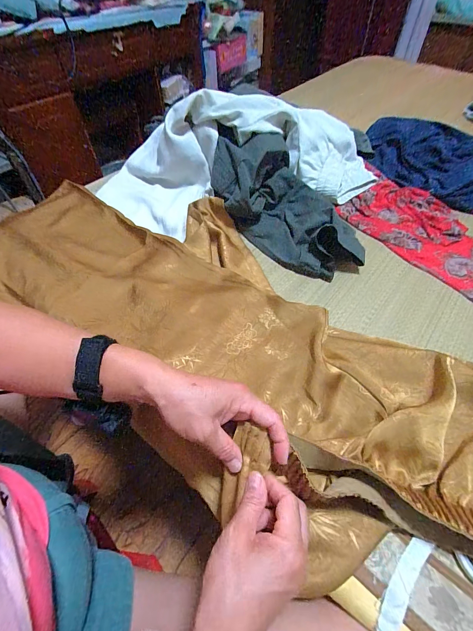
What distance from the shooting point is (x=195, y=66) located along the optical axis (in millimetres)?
1749

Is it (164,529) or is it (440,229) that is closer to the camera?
(440,229)

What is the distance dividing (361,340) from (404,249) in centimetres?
24.7

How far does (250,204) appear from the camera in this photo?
536 mm

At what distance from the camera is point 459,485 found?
11.55 inches

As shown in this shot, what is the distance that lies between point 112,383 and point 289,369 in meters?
0.22

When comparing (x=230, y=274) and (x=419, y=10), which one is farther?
(x=419, y=10)

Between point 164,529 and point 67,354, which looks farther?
point 164,529

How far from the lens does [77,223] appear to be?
57.4 centimetres

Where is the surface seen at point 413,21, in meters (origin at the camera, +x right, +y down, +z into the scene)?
(0.951, -1.577, 1.553)

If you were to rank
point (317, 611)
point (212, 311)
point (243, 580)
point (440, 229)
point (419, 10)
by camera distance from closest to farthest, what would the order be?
point (243, 580)
point (317, 611)
point (212, 311)
point (440, 229)
point (419, 10)

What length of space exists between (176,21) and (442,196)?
62.48 inches

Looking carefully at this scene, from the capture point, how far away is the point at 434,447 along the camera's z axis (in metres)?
0.31

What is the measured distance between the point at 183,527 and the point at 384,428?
610 mm

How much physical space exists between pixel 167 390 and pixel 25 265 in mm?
421

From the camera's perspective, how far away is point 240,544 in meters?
0.23

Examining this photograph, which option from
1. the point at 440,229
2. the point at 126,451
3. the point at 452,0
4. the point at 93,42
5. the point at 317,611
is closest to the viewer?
the point at 317,611

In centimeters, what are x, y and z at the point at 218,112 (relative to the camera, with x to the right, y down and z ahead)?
(-3.5, -39.4, 56.2)

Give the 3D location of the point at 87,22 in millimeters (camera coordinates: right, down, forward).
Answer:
(-538, -1059, 1044)

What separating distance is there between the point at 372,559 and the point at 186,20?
6.544ft

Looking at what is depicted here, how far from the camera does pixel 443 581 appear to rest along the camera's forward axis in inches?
10.63

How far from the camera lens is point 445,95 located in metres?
1.29

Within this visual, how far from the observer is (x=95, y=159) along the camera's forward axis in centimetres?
118.8
